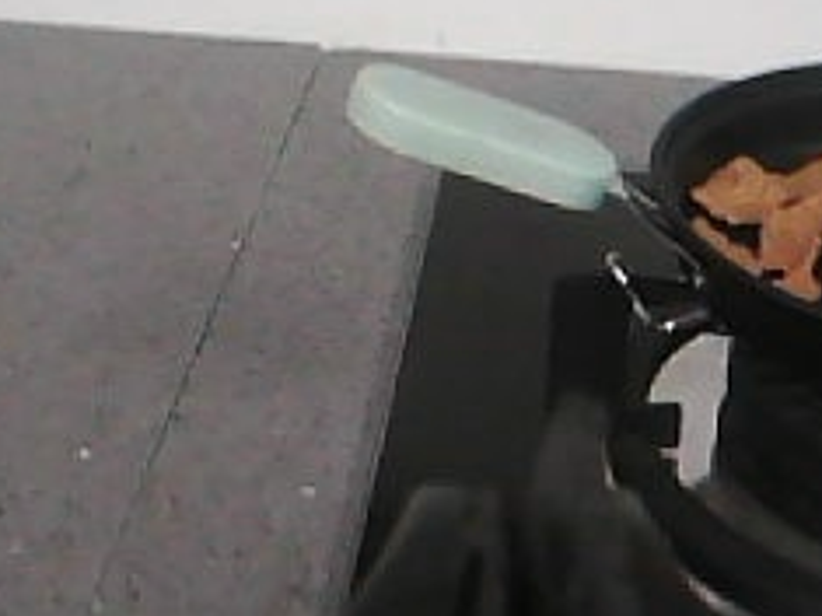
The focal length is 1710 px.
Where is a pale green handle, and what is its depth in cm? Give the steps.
Pixel: (424, 117)
Edge pixels: (352, 93), (618, 182)
Apparent span = √((618 − 352)² + (182 − 93)²) = 280 px
True span ≈ 6.5 cm
Depth = focal length × true span / apparent span = 1710 × 6.5 / 280 = 39.7 cm
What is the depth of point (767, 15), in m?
0.70
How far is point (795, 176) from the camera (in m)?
0.48
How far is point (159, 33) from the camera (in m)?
0.71
